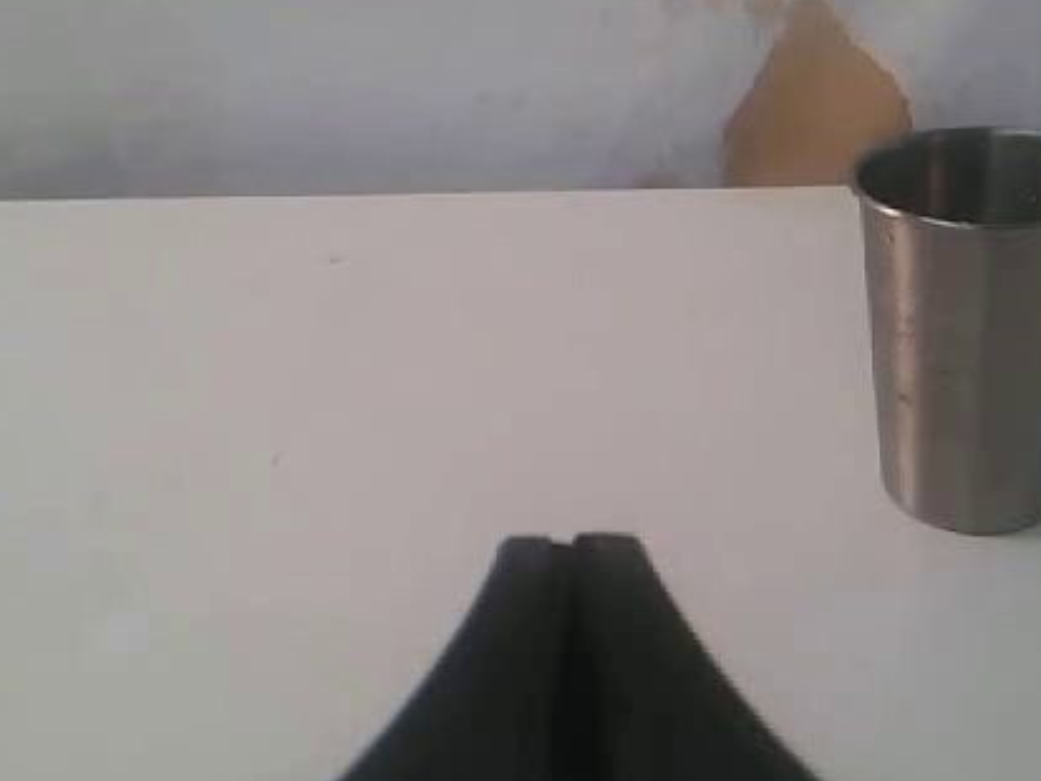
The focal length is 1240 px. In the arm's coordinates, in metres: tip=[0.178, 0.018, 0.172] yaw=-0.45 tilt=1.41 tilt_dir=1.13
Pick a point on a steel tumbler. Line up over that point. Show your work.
Steel tumbler: pixel (986, 331)
Going straight down, the gripper lands: below the image
Offset right in the image ≈ 0.127 m
Offset up in the image ≈ 0.240 m
Image right, in the arm's axes = (cos(yaw), sin(yaw)) = (cos(-0.45), sin(-0.45)) = (0.900, -0.435)
Image up, in the arm's axes = (-sin(yaw), cos(yaw)) = (0.435, 0.900)
Move = offset right × image right + offset up × image up = 0.127 × (0.900, -0.435) + 0.240 × (0.435, 0.900) = (0.219, 0.161) m
New position = tip + move = (0.178, 0.018) + (0.219, 0.161) = (0.397, 0.179) m
Length of the move = √(0.219² + 0.161²) = 0.272 m
Lined up already (within 0.02 m)? 0.272 ≥ 0.02, so no
